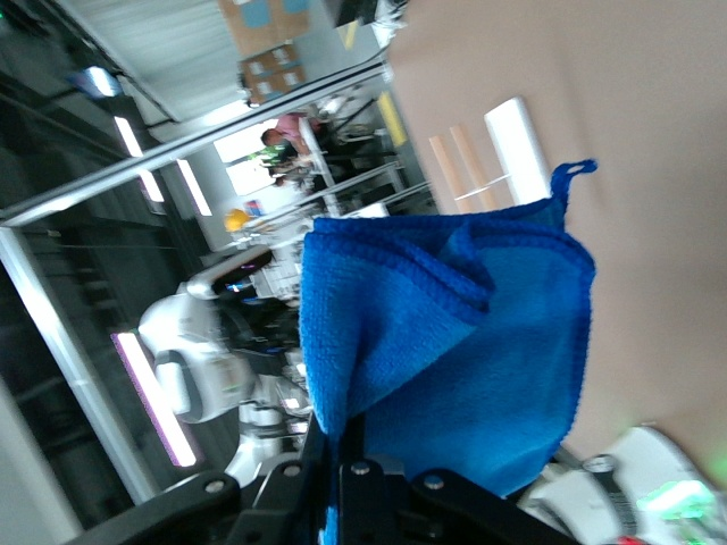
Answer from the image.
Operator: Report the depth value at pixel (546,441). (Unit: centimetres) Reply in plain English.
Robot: Somewhere near 17.9cm.
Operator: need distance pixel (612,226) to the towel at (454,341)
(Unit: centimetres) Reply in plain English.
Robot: Straight line: 61.3cm.
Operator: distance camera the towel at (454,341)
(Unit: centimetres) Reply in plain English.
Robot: Roughly 15.3cm.
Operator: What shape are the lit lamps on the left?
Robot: Long, thin bars
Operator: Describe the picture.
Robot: A black gripper holds up a blue cloth with a hanging loop in a workshop-like space, with white robotic equipment, bright lights and people in the background.
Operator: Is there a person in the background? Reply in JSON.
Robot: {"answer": "yes"}
